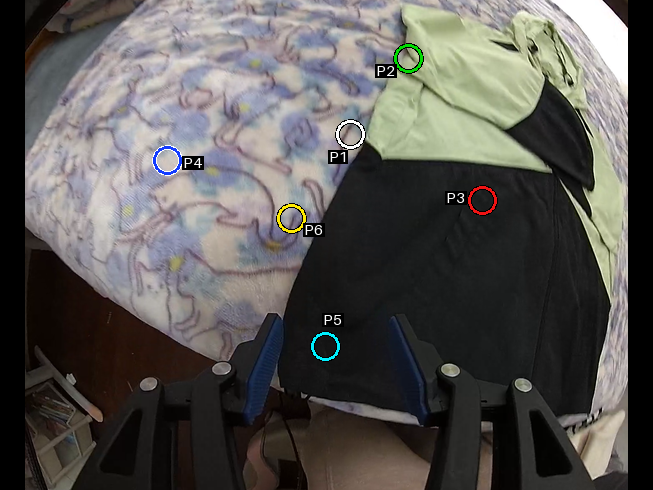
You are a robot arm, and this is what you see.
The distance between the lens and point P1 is 259 millimetres.
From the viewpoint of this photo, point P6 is 238 millimetres away.
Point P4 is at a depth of 226 millimetres.
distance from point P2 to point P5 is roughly 365 millimetres
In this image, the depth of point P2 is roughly 270 millimetres.
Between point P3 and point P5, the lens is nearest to point P5.
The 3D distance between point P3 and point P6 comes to 211 millimetres.
